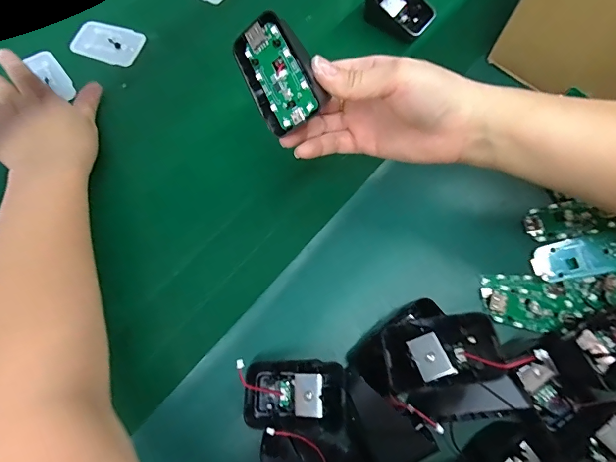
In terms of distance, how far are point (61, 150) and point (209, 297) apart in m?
0.166

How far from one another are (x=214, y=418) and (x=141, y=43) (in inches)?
14.46

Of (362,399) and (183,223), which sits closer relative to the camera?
(362,399)

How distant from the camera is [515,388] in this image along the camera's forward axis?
0.853 feet

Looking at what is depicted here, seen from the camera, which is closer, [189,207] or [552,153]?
[552,153]

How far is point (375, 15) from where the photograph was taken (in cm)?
40.2

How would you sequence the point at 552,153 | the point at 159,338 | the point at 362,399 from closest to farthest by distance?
1. the point at 552,153
2. the point at 362,399
3. the point at 159,338

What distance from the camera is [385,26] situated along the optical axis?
15.81 inches

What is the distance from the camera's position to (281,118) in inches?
10.41

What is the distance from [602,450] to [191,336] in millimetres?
313

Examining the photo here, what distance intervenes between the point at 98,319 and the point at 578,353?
317mm

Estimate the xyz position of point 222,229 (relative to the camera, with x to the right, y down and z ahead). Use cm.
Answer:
(-8.5, -0.1, 39.6)

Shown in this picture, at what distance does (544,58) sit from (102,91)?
0.409m

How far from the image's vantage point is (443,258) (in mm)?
333

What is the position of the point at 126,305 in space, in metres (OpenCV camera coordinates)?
(-0.143, 0.058, 0.312)

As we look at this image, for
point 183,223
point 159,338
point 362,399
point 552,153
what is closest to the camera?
point 552,153

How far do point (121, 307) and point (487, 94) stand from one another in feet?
0.989

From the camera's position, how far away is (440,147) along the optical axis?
26.3 cm

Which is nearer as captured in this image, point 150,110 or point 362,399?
point 362,399

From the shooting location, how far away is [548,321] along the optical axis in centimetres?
30.8

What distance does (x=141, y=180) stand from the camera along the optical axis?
0.370 m

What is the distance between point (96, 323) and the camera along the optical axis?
9.26 inches

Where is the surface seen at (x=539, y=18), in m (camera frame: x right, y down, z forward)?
(0.195, -0.179, 0.334)
